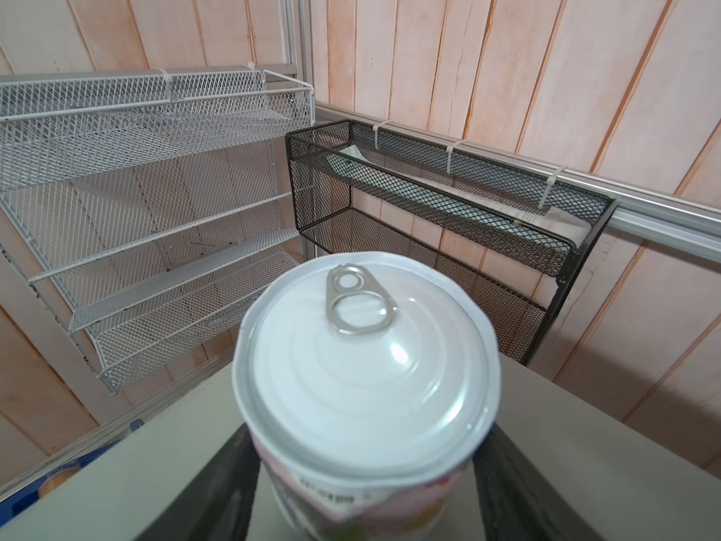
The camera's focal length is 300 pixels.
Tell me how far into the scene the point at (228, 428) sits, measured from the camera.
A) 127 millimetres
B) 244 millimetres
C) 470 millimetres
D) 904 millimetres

A)

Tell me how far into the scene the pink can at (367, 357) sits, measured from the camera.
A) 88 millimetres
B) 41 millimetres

A)

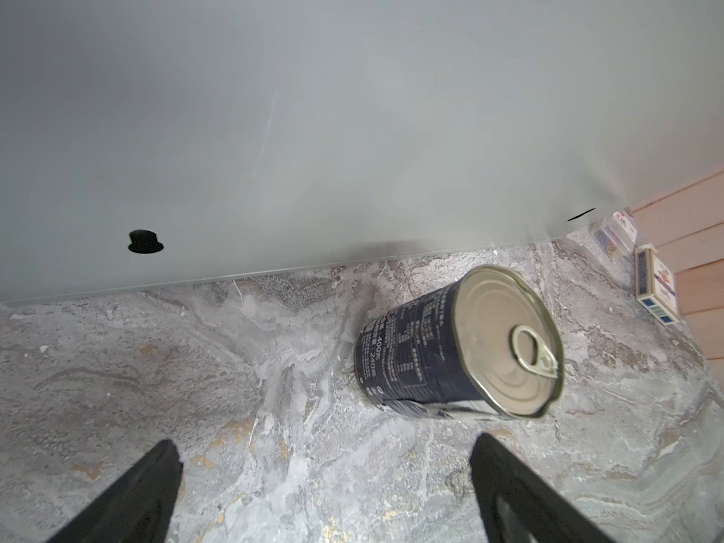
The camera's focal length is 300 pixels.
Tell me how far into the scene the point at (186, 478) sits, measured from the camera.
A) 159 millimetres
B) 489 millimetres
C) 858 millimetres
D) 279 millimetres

A)

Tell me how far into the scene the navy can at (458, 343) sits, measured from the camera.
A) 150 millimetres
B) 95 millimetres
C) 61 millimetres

A)

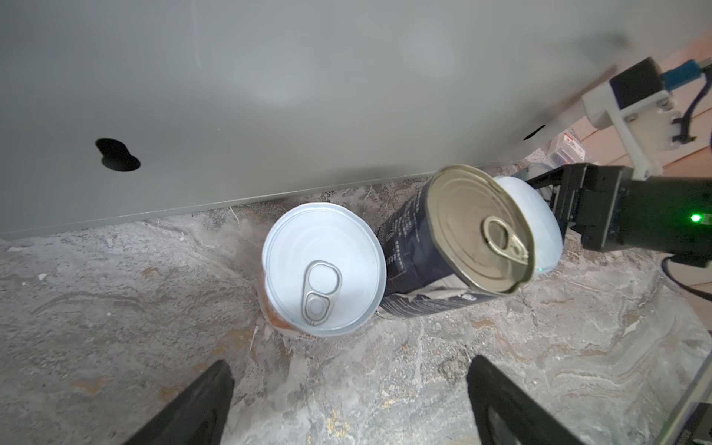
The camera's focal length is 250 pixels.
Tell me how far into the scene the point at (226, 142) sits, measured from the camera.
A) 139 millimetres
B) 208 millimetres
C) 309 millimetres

A)

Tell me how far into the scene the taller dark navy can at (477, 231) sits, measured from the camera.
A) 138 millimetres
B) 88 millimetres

A)

